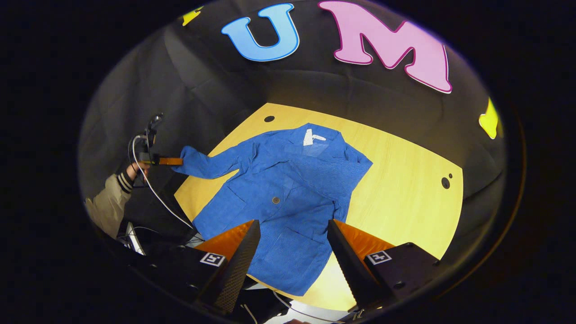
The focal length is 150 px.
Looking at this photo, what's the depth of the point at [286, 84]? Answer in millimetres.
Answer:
551 mm.
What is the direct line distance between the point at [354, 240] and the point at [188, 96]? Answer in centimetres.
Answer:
93.9 cm.
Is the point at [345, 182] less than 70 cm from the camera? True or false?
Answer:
True.
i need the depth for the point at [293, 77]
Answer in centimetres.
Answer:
49.1 cm.
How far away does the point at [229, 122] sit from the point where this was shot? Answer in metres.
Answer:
0.857 m.
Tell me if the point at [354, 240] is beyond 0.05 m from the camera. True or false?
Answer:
True.
